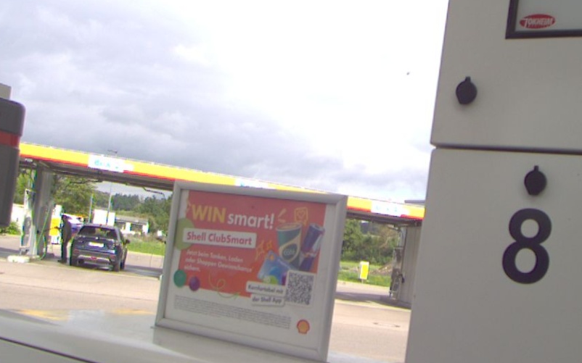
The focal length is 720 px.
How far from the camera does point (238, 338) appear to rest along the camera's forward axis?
530 inches

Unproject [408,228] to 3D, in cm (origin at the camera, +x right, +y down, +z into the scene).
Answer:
(497, 193, 2973)

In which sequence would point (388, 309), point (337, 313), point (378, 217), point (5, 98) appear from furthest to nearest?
point (378, 217), point (388, 309), point (337, 313), point (5, 98)

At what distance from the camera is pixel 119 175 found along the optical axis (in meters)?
28.7

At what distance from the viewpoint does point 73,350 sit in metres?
8.72

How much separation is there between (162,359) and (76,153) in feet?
53.9

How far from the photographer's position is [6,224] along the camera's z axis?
207 cm

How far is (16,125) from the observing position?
2.14m

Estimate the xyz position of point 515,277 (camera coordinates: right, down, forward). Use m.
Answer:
(8.28, 3.38, 25.60)

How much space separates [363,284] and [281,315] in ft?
85.6

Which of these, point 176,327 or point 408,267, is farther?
point 408,267

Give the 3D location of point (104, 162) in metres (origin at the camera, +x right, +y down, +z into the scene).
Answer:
(-6.08, -0.53, 24.30)

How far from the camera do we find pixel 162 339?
11983mm

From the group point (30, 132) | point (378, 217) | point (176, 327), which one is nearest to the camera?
point (30, 132)

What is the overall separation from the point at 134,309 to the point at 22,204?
13.8 m

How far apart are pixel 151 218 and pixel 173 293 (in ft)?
64.1

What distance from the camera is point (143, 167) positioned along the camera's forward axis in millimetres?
24453

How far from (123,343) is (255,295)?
1267 cm

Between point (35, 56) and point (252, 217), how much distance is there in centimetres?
97

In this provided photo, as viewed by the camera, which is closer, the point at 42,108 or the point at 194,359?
the point at 42,108

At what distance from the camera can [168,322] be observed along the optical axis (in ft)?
47.1

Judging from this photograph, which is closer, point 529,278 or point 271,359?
point 271,359

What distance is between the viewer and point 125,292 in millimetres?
18927
